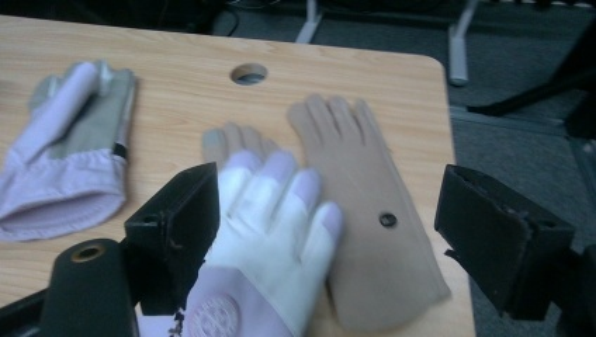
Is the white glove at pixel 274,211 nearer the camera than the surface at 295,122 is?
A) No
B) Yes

B

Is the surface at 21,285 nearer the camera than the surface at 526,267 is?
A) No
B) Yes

A

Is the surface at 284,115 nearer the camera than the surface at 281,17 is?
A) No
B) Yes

B

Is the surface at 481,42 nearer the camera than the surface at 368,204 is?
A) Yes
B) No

B

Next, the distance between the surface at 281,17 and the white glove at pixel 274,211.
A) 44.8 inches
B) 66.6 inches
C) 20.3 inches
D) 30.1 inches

B

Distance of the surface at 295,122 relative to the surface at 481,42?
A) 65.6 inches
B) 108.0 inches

A

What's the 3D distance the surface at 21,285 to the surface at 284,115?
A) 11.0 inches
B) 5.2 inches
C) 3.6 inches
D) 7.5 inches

A

